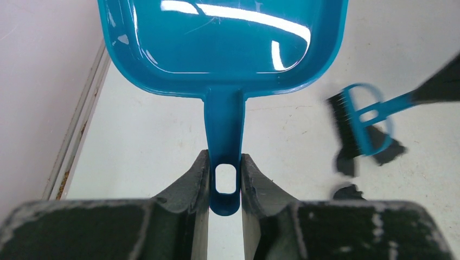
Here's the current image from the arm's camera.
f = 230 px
Question: i need the depth for the blue dustpan
Measure in meters. No need to be exact.
Answer: 0.13 meters

